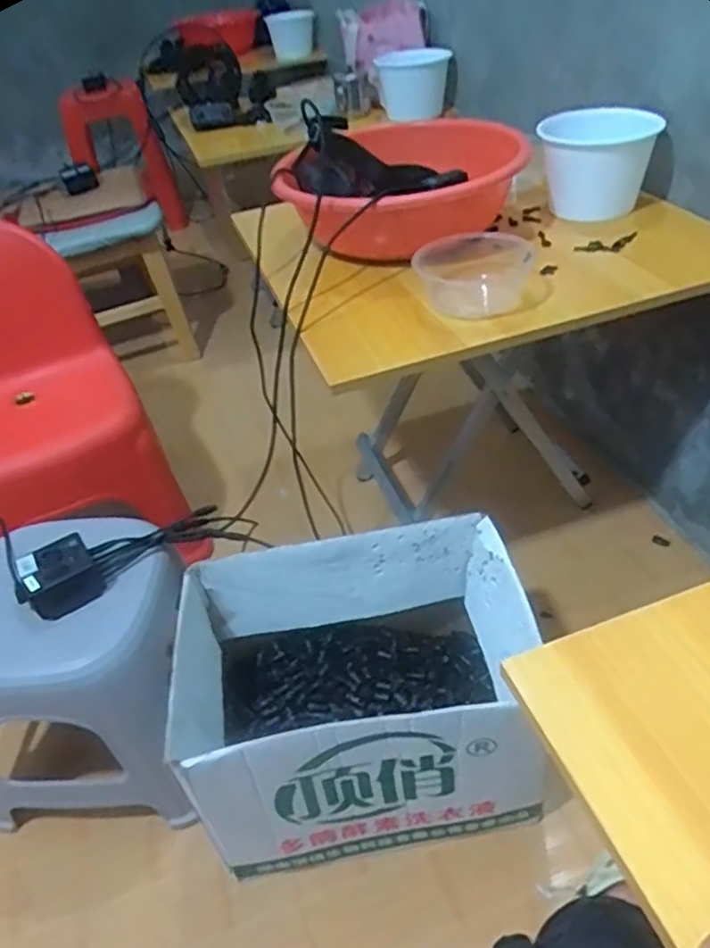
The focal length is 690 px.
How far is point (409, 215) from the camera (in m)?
0.900
